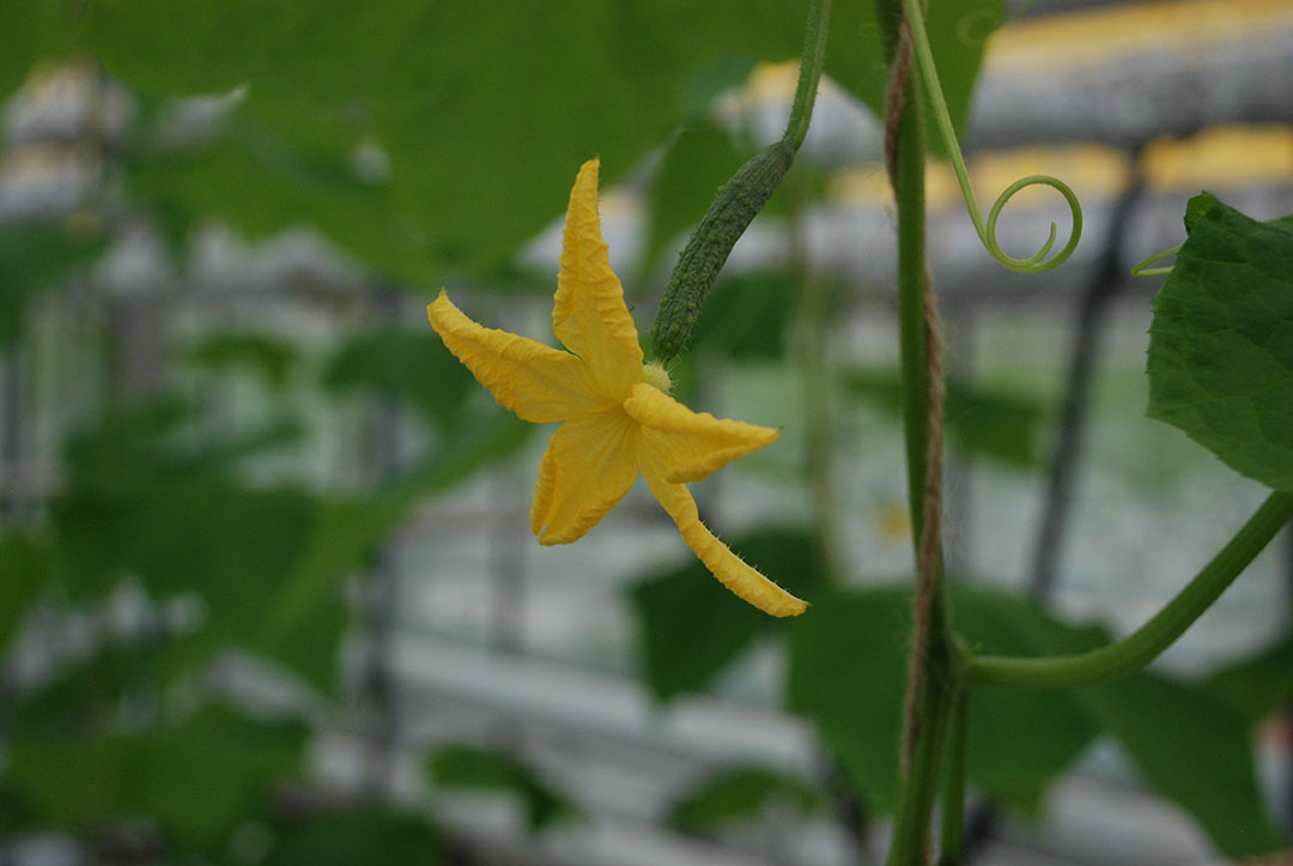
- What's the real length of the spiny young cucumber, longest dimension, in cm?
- 3.3 cm
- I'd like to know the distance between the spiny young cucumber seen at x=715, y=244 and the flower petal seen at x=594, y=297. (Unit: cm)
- 2.2 cm
